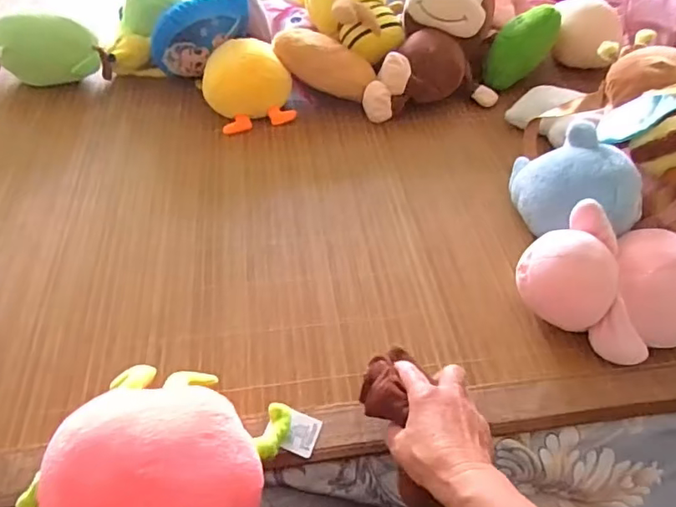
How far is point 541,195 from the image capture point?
2.282ft

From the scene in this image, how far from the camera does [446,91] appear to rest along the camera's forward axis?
964 millimetres

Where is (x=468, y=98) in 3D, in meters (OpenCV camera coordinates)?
(0.245, -0.291, 0.988)

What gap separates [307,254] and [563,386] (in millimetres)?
351

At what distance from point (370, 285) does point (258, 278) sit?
143 millimetres

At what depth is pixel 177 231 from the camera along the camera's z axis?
29.10 inches

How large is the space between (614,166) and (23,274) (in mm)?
748

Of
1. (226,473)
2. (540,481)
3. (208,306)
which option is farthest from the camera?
(208,306)

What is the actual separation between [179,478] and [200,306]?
246mm

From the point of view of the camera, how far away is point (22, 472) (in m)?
0.52

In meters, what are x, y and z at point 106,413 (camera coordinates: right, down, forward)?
(-0.201, 0.138, 0.470)

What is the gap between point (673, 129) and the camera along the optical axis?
63.9cm

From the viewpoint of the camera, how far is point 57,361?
0.60 meters

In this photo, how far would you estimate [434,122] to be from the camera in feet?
3.11

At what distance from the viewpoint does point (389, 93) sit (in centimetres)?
91.8

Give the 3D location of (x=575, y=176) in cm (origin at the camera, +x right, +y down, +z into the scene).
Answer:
(29.8, -9.7, 65.9)

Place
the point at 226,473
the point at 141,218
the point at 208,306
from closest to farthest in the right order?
the point at 226,473, the point at 208,306, the point at 141,218

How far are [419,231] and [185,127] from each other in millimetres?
451

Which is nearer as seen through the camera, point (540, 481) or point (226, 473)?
point (226, 473)

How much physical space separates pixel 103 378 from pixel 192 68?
1.968 feet

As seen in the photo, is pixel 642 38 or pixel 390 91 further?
pixel 390 91

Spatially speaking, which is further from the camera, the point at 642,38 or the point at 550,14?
the point at 550,14

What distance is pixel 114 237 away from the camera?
2.377ft
